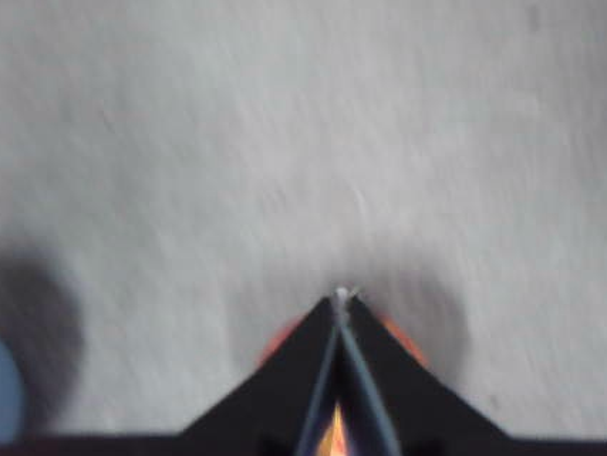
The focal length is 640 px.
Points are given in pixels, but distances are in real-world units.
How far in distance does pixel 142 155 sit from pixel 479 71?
0.650 feet

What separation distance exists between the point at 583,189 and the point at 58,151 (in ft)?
0.996

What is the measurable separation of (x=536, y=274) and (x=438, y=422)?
0.751ft

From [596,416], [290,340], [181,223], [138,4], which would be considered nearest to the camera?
[290,340]

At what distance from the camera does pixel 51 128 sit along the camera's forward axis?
0.408 metres

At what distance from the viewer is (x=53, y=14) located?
42.1 centimetres

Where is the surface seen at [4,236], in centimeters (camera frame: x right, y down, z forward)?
(-18.3, 0.5, 40.9)

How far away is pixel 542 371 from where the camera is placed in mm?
288

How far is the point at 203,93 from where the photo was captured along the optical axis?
0.372 metres

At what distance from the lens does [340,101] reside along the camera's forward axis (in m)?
0.341

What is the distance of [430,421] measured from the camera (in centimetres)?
8.4

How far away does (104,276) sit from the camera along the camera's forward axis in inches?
14.95

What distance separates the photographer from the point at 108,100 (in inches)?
15.57

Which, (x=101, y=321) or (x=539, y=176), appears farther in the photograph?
(x=101, y=321)

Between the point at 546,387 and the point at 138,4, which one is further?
the point at 138,4

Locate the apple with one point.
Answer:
[405,341]

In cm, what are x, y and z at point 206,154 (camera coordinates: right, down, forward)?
(-5.5, -4.2, 36.6)
